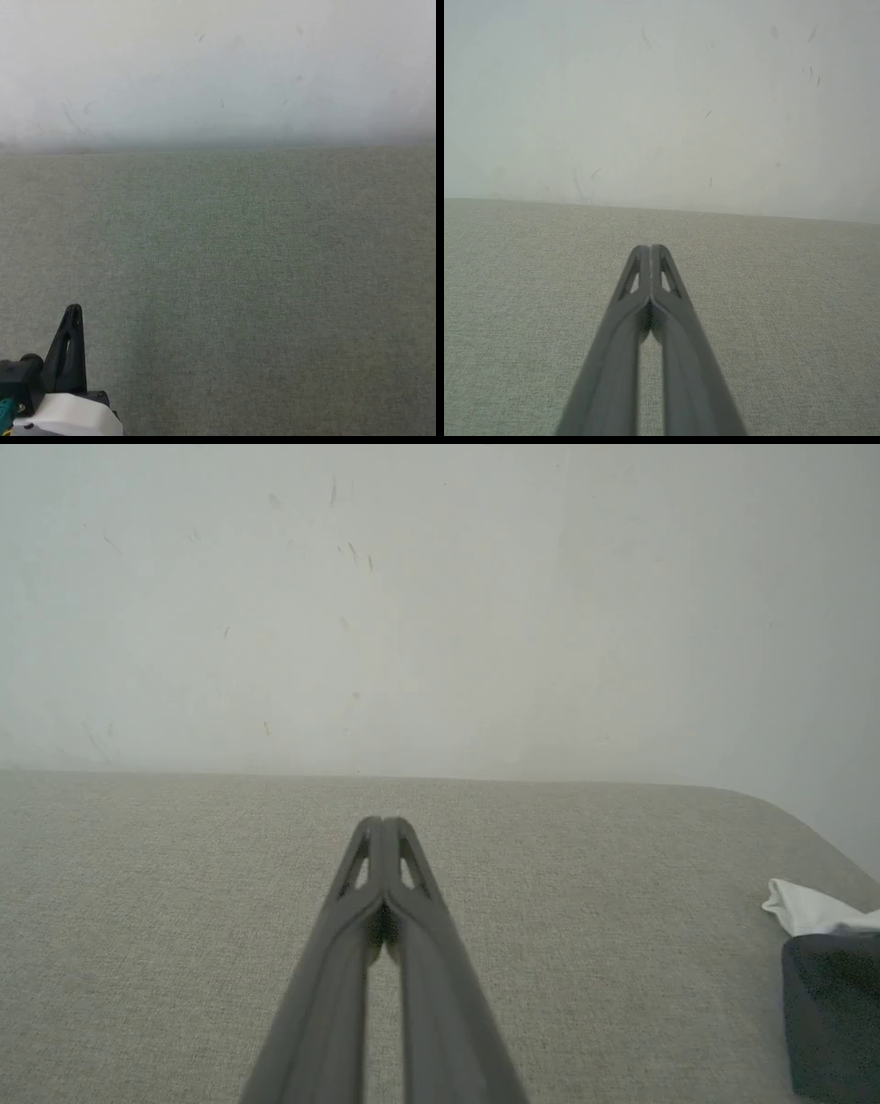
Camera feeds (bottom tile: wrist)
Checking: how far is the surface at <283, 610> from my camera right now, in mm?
Estimated at 505 mm.
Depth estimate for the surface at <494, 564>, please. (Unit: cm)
Close to 48.6 cm.
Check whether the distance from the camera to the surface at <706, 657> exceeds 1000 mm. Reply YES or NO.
NO
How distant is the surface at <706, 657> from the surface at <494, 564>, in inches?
It comes to 10.3 in.
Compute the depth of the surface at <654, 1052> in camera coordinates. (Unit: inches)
8.3 in from the camera.
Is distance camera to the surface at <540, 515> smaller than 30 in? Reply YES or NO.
YES
